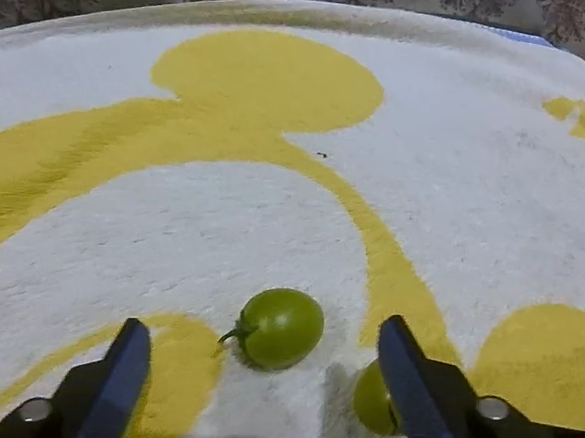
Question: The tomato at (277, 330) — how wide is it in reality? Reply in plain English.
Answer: My estimate is 1 inch.

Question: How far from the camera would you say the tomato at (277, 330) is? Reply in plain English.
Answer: It's roughly 6 inches from the lens.

